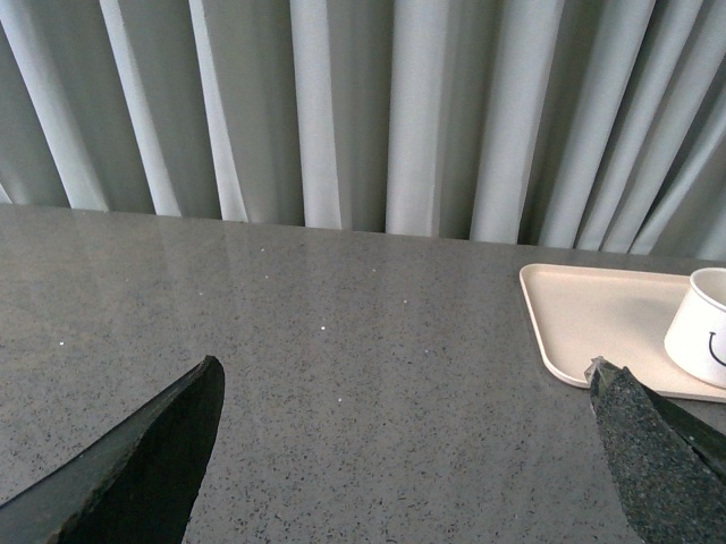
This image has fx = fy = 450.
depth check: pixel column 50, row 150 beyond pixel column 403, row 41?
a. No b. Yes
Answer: b. Yes
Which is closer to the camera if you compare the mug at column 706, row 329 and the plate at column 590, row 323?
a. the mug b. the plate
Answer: a. the mug
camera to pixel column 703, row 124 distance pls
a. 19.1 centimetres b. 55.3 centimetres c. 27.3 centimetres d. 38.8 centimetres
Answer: b. 55.3 centimetres
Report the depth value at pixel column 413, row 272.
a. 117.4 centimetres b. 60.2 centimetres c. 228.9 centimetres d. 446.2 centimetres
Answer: b. 60.2 centimetres
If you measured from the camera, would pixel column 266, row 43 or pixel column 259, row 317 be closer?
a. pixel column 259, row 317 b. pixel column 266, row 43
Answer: a. pixel column 259, row 317
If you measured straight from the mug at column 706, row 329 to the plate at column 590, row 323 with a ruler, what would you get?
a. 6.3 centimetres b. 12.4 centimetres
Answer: b. 12.4 centimetres
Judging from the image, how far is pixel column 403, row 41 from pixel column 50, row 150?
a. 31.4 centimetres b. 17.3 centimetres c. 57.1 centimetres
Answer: c. 57.1 centimetres
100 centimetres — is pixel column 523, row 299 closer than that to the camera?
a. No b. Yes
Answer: b. Yes
